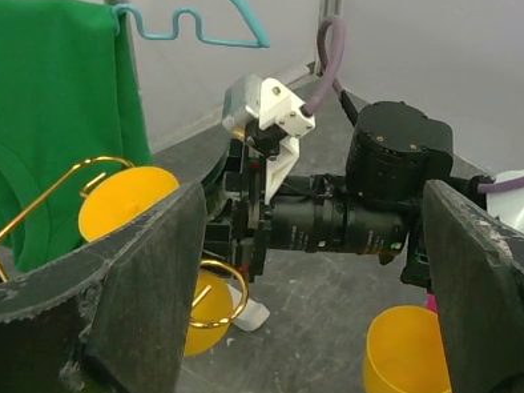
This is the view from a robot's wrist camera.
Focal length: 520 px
(1) Measure how far the yellow bowl at x=406, y=372 is from the gripper's fingertips. Tell me briefly.
Solution: 410 mm away.
